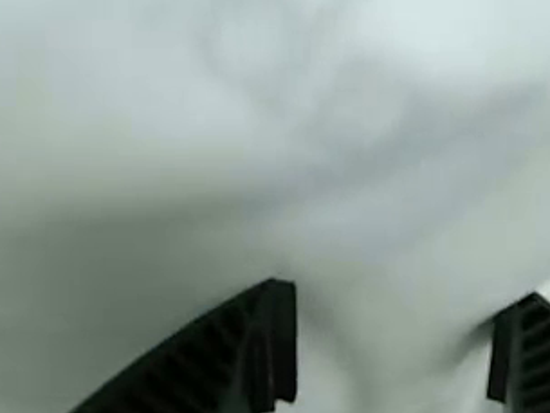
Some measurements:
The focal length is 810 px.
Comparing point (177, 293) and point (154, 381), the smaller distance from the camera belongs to point (154, 381).
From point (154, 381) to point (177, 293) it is 2.7 centimetres.
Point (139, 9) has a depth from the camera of 12.5 centimetres.
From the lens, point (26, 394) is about 14.5 centimetres away.
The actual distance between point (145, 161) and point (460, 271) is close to 5.9 centimetres.
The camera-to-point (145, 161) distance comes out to 13.5 centimetres.
